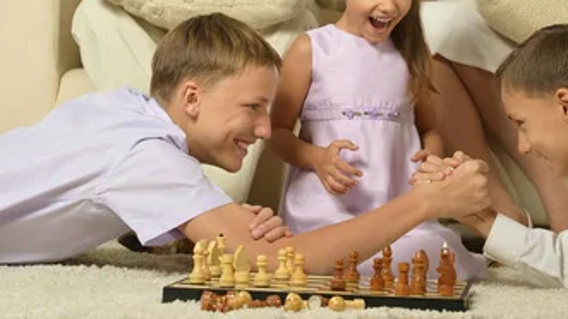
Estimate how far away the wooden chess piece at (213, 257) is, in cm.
179.7
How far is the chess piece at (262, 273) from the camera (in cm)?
176.1
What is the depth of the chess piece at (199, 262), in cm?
178.4
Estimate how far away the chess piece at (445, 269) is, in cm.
180.8
